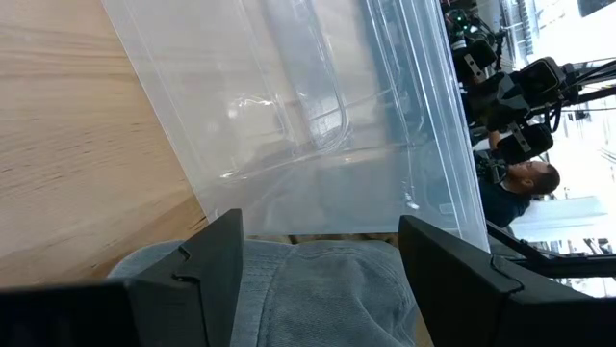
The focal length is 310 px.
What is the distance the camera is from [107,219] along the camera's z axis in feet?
0.475

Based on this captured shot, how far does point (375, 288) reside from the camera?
0.605ft

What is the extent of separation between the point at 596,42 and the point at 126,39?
485.7 centimetres

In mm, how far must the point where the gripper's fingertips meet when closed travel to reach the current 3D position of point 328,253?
96

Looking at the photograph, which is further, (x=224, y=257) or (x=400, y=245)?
(x=400, y=245)

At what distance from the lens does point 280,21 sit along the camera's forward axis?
0.308 metres

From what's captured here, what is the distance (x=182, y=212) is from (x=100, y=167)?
5.0 centimetres

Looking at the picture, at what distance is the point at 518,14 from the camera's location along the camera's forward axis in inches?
149.20

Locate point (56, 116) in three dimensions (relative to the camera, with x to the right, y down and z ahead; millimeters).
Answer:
(-111, -26, 135)

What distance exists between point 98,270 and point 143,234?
0.026 m

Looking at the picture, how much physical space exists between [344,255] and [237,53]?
182 mm

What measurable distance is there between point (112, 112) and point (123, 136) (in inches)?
0.51

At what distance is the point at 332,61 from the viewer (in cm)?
29.1

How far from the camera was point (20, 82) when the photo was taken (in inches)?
4.96

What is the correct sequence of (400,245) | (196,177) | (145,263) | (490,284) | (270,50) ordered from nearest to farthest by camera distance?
1. (490,284)
2. (400,245)
3. (145,263)
4. (196,177)
5. (270,50)

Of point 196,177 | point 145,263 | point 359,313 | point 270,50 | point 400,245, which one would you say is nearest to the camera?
point 400,245

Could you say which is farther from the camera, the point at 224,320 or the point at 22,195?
the point at 22,195

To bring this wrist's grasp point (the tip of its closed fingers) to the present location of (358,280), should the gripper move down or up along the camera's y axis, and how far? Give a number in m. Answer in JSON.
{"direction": "down", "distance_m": 0.042}

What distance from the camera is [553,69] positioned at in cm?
44.7

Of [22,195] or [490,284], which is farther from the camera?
[22,195]

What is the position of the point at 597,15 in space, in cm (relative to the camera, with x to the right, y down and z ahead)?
(317.4, -177.0, 341.9)

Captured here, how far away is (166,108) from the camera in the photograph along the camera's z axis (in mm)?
185

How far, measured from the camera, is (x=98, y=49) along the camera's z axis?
15.6 cm

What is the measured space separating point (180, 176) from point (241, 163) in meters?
0.057

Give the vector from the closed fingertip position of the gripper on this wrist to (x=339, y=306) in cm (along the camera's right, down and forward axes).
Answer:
(0.6, 5.1, 5.7)

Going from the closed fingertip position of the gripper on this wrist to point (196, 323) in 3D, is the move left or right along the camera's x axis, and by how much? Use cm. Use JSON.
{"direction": "left", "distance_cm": 3.2}

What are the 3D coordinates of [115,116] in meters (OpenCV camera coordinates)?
(-0.099, -0.031, 0.157)
